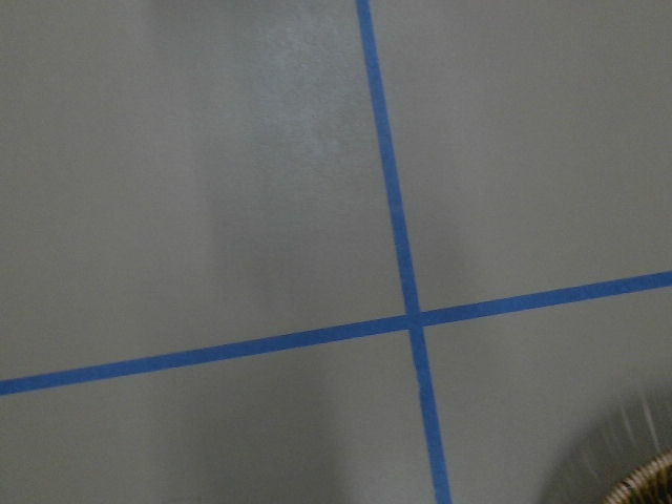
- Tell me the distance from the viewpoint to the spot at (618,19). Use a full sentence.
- The distance from the camera to the spot at (618,19) is 0.360 metres.
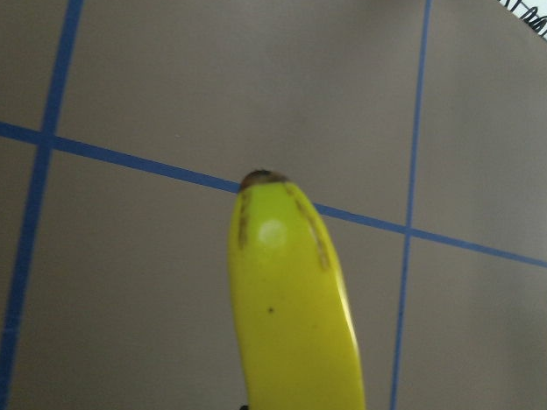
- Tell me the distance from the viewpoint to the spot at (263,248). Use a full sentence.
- The distance from the camera to the spot at (263,248) is 0.114 metres.
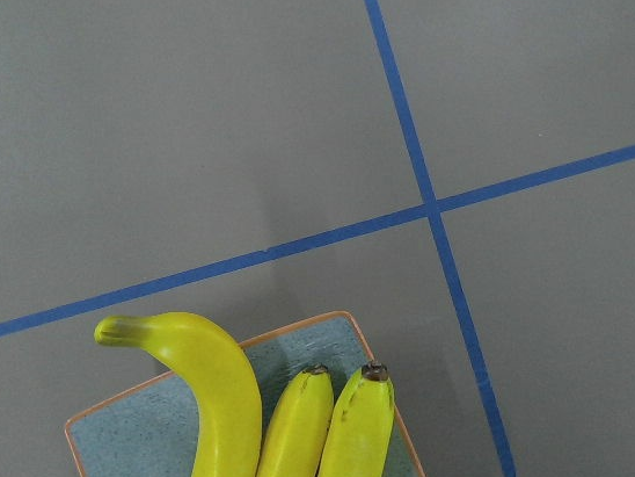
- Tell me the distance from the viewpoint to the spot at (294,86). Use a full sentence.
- The distance from the camera to the spot at (294,86) is 0.435 metres.
